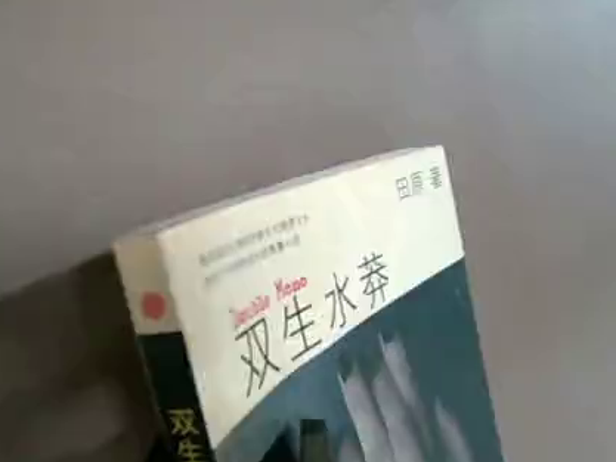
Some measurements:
lens-to-point (567, 22) distance (centimetres): 37.3
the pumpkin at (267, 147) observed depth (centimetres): not found
